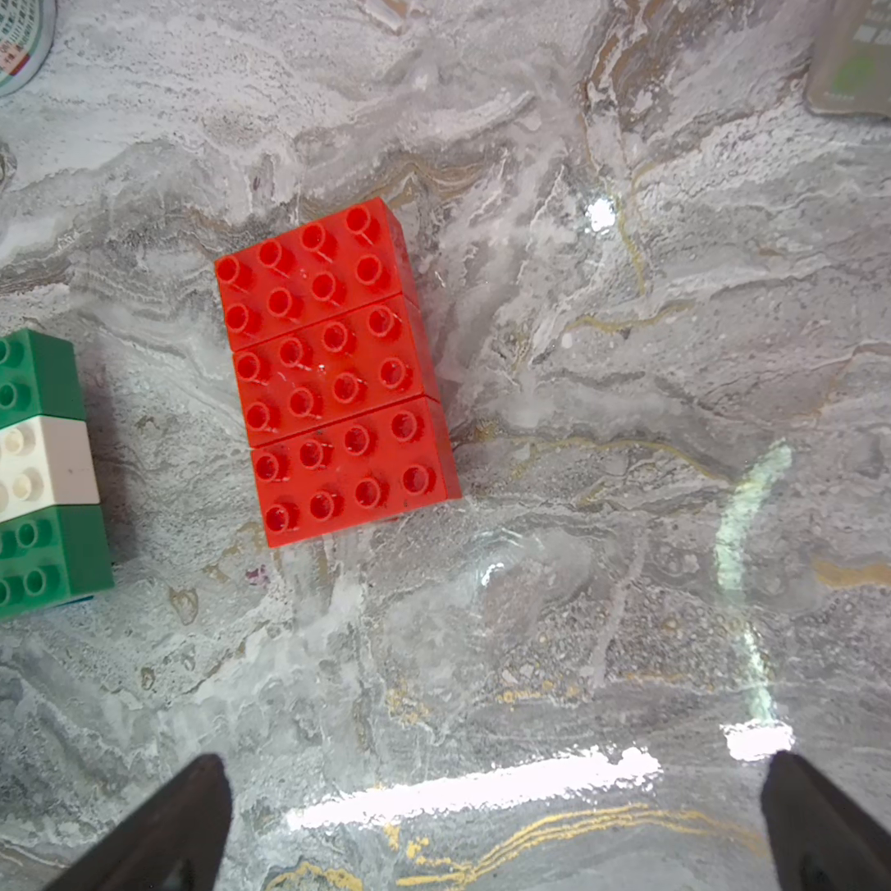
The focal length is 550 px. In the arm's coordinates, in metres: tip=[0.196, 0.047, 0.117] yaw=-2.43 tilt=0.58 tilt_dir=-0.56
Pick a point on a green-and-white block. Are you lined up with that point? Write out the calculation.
Green-and-white block: pixel (3, 480)
Spot straight below the gripper: (551, 649)
Error right in the picture ≈ -0.199 m
Error up in the picture ≈ 0.055 m
Picture right, in the arm's axes = (cos(yaw), sin(yaw)) = (cos(-2.43), sin(-2.43)) = (-0.757, -0.653)
Picture up, in the arm's axes = (-sin(yaw), cos(yaw)) = (0.653, -0.757)
Move = error right × picture right + error up × picture up = -0.199 × (-0.757, -0.653) + 0.055 × (0.653, -0.757) = (0.187, 0.088) m
Goal = tip + move = (0.196, 0.047) + (0.187, 0.088) = (0.383, 0.135) m
Distance to move = √(0.187² + 0.088²) = 0.207 m
Lined up (within 0.02 m)? 0.207 ≥ 0.02, so no
